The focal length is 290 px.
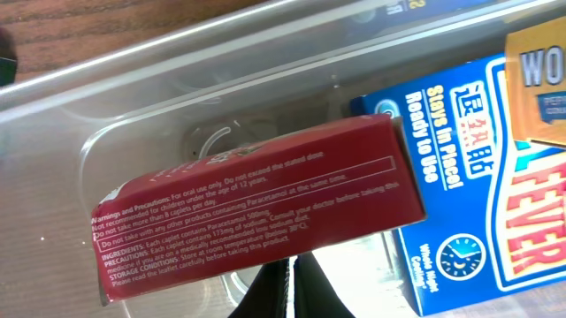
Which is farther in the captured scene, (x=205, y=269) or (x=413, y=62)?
(x=413, y=62)

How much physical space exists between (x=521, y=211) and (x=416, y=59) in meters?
0.080

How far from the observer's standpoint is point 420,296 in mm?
124

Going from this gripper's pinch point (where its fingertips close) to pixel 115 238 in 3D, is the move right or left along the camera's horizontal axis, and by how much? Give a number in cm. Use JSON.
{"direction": "left", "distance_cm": 4.5}

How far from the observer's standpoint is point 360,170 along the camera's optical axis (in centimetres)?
6.9

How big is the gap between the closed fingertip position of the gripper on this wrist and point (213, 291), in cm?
8.7

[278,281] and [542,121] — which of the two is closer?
[278,281]

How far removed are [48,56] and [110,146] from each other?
52 millimetres

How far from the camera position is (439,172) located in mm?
115

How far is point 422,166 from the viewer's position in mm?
114

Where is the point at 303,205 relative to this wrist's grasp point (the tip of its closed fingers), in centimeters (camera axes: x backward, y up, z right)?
(2.5, 2.3, 0.5)

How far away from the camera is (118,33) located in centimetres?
13.9

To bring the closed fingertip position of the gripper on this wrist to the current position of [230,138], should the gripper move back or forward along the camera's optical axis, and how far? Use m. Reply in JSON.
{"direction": "forward", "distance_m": 0.051}

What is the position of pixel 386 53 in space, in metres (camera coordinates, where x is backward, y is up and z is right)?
(-0.137, 0.051, 0.048)

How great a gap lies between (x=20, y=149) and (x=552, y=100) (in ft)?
0.766

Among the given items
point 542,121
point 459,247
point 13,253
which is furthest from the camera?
point 13,253

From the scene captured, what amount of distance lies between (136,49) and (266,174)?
11.3 cm

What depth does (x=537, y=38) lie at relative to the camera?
9.4 centimetres

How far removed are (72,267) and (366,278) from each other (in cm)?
16.5

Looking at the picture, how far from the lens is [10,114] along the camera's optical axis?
0.147 metres

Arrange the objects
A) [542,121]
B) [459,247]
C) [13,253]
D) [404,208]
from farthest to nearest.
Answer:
[13,253]
[459,247]
[542,121]
[404,208]

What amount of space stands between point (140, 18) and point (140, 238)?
113 mm

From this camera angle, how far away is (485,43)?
0.135 m

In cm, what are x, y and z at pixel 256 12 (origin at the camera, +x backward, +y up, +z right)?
(-13.6, 7.0, -1.4)

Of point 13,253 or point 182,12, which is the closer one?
point 182,12

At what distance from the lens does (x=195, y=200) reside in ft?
0.239

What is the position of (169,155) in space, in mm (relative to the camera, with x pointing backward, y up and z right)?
(-149, 3, -60)
